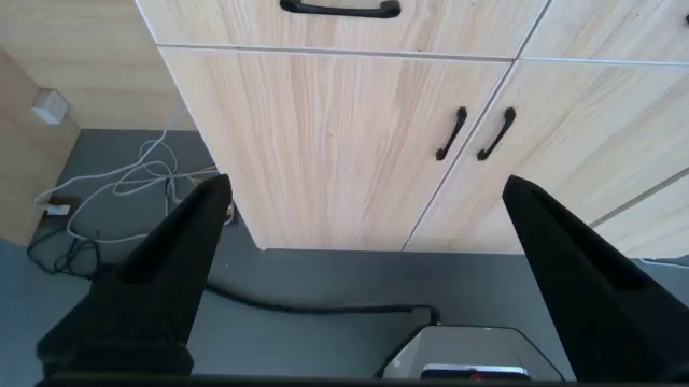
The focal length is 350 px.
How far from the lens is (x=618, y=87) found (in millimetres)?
483

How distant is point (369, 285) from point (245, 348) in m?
0.368

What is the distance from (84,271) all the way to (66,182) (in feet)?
1.007

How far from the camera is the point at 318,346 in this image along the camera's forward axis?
93.5 cm

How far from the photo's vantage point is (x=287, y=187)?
0.709 m

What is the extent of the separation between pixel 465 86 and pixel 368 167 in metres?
0.228

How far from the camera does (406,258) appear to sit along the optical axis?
1.061 m

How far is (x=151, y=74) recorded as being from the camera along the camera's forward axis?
0.992 meters

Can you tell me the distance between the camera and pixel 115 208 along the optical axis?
1070mm

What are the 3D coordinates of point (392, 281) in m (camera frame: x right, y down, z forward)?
(0.132, 0.238, 1.027)

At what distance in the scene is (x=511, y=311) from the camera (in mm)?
1012

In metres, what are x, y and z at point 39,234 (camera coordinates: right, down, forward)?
(-0.888, 0.106, 1.027)

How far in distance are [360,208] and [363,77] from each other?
1.223ft

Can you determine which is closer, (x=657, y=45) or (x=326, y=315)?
(x=657, y=45)

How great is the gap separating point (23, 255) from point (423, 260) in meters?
1.144

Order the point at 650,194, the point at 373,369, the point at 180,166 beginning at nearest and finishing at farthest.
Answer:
1. the point at 650,194
2. the point at 373,369
3. the point at 180,166

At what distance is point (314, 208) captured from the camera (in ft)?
2.587

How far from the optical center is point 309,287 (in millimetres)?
1003

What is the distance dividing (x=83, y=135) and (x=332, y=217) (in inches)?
36.76

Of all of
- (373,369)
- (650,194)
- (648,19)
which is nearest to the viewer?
(648,19)

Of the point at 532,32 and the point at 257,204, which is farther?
the point at 257,204

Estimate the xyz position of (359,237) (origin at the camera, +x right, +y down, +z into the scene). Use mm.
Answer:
(34, 102, 941)

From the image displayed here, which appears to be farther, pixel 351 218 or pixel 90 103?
pixel 90 103
